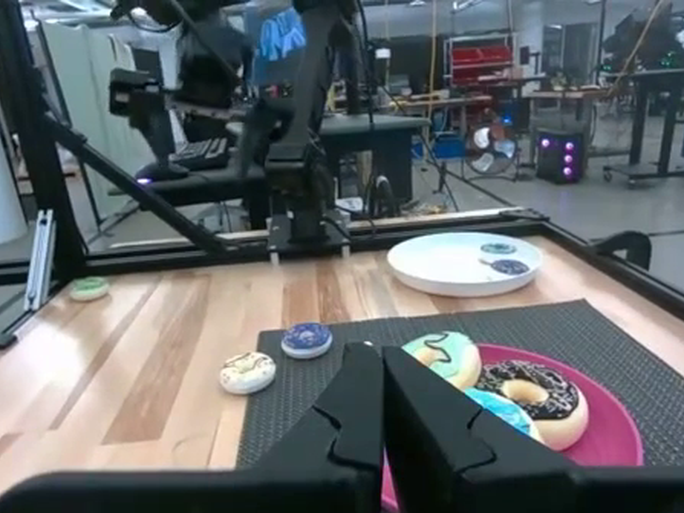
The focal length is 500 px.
(1) Which side should I shove the pink plate at (608, 446) from, left or right, so it slides out of the frame across the more distant side edge?
[A] right [B] left
Solution: A
(2) Where should a robot be, right or left of the pink plate at (608, 446), to push it away from the side edge of the picture it's nearest?
[A] right [B] left
Solution: A
